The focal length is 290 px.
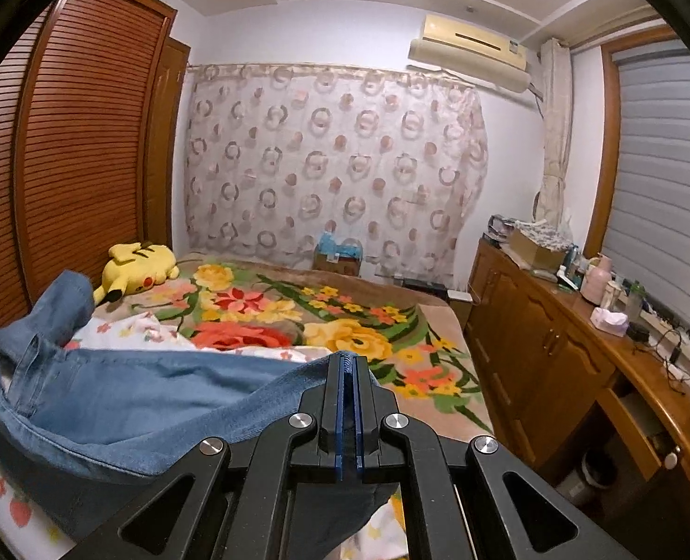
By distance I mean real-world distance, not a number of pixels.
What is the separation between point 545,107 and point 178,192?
2.791 m

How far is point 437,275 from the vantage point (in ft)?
6.523

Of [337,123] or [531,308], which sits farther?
[337,123]

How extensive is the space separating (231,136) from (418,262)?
162.5 cm

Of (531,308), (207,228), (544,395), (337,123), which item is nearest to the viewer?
(544,395)

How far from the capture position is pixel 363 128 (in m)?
1.763

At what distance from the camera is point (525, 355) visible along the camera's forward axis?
116.5 centimetres

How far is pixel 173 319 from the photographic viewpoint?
82.2cm

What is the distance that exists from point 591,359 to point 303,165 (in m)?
1.941

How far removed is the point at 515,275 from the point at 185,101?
2609 mm

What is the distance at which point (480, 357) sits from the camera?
63.33 inches

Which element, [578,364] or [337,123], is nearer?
[578,364]

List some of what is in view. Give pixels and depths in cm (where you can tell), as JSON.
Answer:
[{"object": "jeans", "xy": [139, 393]}, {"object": "wooden sideboard", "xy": [536, 327], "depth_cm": 112.2}, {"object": "flowered blanket", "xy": [349, 327], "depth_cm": 98.5}]

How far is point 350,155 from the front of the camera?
183.2 centimetres

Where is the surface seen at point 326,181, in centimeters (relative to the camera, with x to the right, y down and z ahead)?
(-12.7, -67.3, 190.4)

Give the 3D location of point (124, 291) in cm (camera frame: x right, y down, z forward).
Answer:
(-78.9, 3.1, 82.4)

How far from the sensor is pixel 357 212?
195.7 cm

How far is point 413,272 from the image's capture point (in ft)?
6.588
